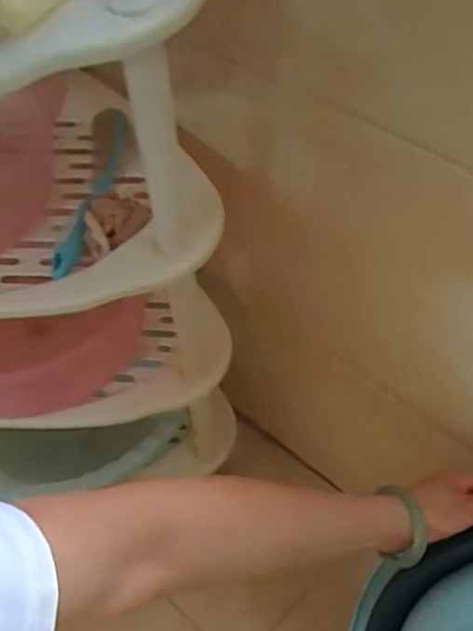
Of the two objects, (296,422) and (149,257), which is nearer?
(149,257)

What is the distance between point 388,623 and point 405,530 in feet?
0.491

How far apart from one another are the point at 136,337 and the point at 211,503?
0.380m

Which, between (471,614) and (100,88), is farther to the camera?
(100,88)

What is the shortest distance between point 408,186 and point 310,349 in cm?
25.9

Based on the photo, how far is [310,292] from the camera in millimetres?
755

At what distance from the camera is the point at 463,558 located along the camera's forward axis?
0.529 m

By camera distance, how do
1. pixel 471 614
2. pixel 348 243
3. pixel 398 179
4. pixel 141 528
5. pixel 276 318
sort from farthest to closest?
pixel 276 318
pixel 348 243
pixel 398 179
pixel 471 614
pixel 141 528

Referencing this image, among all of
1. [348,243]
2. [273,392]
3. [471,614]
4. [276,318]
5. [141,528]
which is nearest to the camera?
[141,528]

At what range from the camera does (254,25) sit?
50.9 cm

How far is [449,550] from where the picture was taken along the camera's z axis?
20.97 inches

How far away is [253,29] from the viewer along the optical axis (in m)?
0.515

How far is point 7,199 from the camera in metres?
0.610

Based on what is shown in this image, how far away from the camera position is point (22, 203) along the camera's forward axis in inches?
24.00

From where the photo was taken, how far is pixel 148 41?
1.200 ft

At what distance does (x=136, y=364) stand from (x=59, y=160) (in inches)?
9.14

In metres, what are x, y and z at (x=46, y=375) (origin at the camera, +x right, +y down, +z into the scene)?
(-0.170, 0.054, 0.563)

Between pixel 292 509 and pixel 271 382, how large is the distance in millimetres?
450

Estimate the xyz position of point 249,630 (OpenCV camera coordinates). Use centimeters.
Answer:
(1.6, 40.4, 78.8)

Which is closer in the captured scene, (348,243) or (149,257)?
(149,257)

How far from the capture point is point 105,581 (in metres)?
0.323

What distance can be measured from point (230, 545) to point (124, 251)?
25.4 cm

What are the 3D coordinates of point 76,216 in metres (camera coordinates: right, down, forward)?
(-0.147, -0.090, 0.592)
